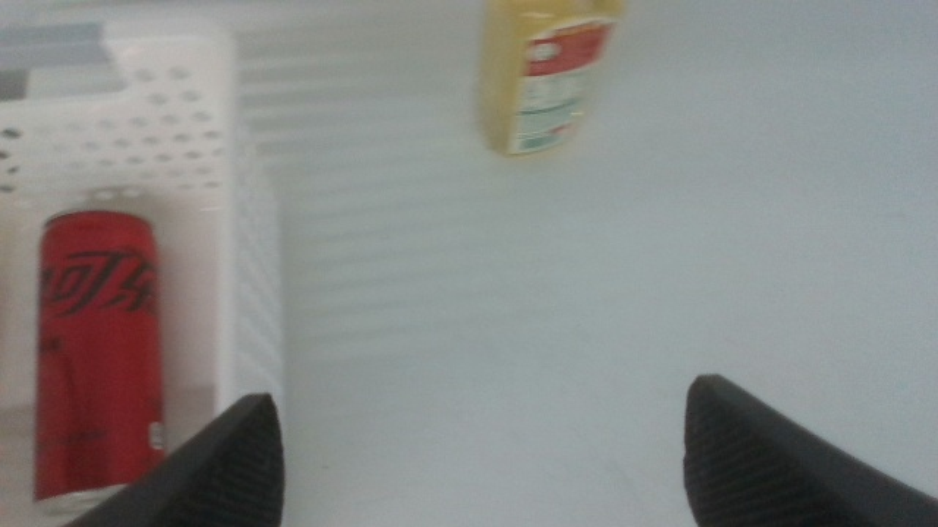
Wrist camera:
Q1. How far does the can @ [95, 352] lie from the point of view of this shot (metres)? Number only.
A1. 0.304

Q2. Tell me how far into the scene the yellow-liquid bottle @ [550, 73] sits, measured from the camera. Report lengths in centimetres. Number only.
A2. 34.4

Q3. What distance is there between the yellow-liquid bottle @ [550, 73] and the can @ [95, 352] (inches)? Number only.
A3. 10.1

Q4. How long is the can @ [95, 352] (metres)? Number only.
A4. 0.133

